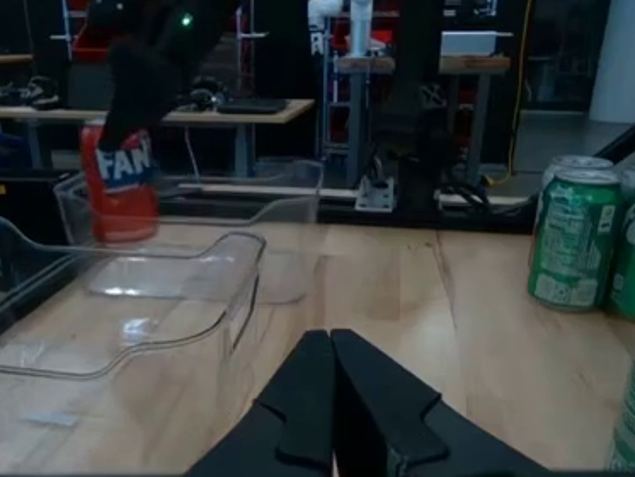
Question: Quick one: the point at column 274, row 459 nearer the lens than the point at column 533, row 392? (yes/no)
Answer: yes

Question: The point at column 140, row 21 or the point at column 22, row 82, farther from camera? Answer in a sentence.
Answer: Between the point at column 22, row 82 and the point at column 140, row 21, the one that lies farther from the camera is the point at column 22, row 82.

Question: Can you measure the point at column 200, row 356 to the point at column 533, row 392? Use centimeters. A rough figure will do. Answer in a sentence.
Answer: The segment joining the point at column 200, row 356 and the point at column 533, row 392 has a length of 25 centimeters.

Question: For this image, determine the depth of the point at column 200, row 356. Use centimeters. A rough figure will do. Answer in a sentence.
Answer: From the viewpoint of this photo, the point at column 200, row 356 is 44 centimeters away.

